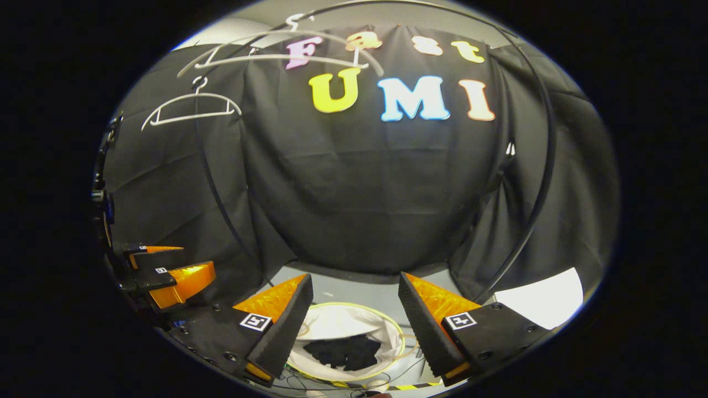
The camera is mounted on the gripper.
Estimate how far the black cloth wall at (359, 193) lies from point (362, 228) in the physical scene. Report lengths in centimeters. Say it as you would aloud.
twenty-three centimetres

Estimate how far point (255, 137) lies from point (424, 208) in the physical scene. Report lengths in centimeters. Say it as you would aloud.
one hundred eight centimetres

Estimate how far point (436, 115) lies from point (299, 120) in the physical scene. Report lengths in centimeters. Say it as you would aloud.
seventy-one centimetres

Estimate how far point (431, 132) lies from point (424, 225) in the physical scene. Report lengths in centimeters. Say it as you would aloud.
fifty-six centimetres

